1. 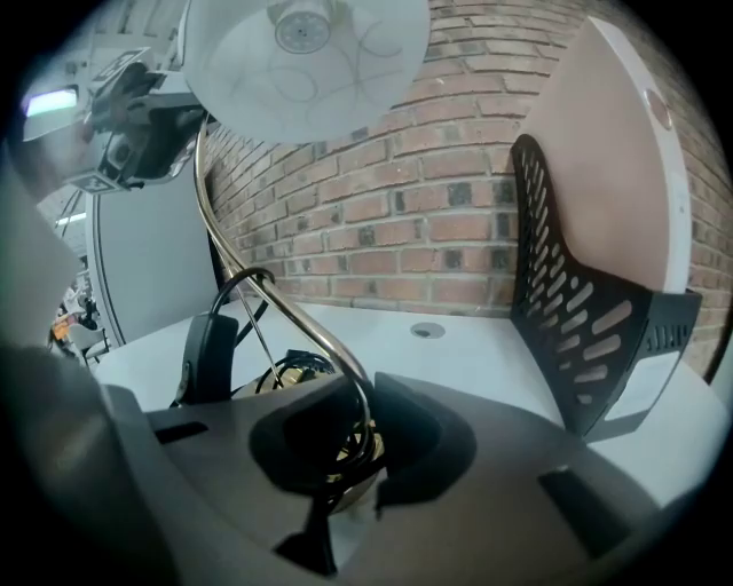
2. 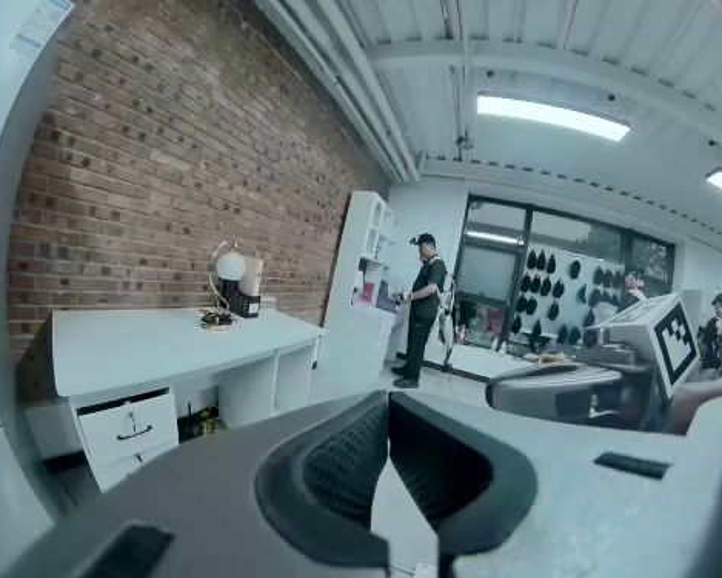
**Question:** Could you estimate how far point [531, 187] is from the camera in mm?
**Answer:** 2435 mm

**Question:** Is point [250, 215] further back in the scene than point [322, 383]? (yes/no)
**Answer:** No

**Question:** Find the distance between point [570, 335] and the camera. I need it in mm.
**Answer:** 2592 mm

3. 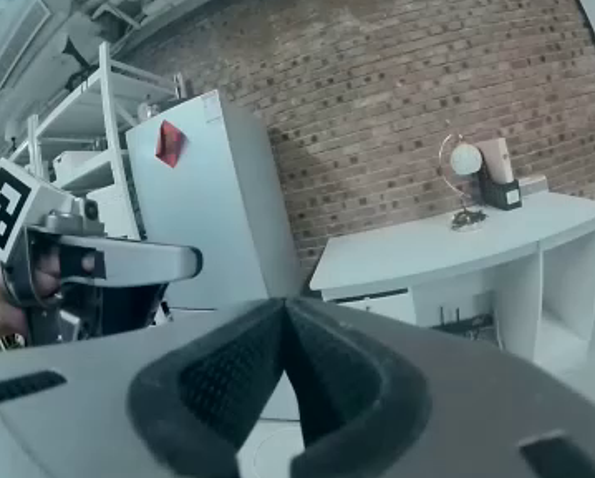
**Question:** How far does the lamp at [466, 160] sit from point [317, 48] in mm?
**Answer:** 986 mm

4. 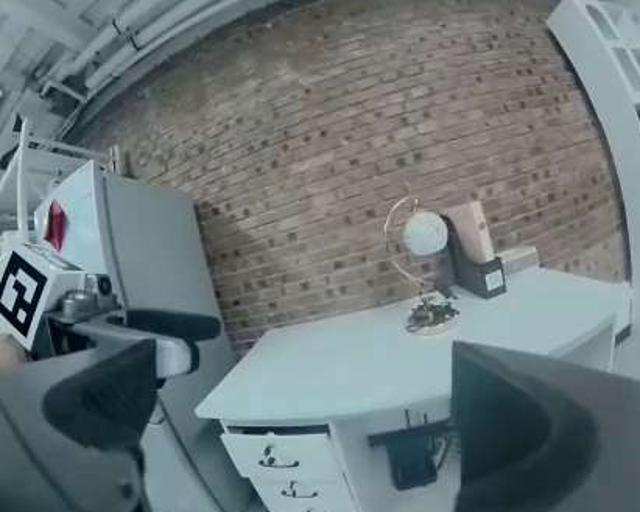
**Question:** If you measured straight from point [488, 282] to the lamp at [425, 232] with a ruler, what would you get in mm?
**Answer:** 316 mm

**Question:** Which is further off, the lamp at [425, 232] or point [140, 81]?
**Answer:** Point [140, 81]

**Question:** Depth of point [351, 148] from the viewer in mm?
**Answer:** 970 mm

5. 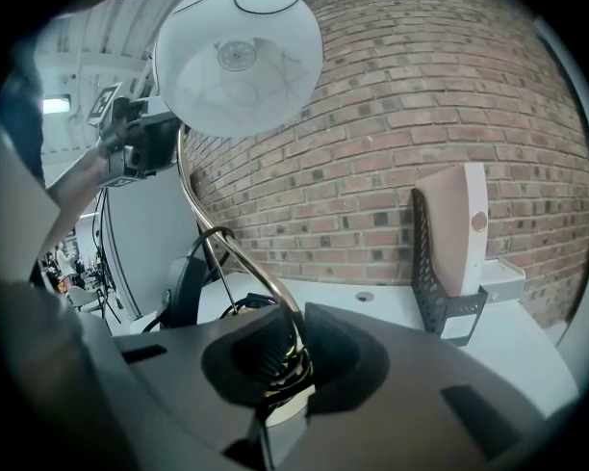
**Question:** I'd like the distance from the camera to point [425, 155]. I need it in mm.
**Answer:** 294 mm

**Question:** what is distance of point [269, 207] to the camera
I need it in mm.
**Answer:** 602 mm

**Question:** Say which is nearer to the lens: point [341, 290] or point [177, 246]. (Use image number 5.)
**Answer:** Point [341, 290]

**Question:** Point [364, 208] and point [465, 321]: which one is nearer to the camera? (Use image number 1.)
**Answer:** Point [465, 321]

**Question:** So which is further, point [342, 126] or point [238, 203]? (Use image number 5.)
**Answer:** Point [238, 203]

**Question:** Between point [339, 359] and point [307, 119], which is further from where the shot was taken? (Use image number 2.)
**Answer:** Point [339, 359]

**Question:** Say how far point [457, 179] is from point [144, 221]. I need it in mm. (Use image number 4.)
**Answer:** 1263 mm

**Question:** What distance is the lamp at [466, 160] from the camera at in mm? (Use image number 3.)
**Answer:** 877 mm

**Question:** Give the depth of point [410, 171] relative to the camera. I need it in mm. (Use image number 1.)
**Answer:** 284 mm

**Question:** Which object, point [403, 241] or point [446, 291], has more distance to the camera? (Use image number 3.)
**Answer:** Point [446, 291]

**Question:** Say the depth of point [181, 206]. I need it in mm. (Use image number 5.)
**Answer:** 739 mm

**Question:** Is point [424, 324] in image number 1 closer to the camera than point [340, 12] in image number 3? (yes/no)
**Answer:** Yes

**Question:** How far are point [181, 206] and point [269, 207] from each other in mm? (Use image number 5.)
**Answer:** 590 mm

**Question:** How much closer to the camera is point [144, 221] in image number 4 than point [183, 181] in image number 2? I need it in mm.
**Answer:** 236 mm

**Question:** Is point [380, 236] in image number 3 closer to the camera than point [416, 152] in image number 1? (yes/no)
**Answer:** No

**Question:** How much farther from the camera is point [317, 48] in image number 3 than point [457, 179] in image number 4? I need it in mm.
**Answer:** 209 mm

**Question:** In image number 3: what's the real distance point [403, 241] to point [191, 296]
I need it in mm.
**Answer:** 941 mm

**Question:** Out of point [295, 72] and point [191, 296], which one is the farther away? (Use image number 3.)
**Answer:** Point [295, 72]

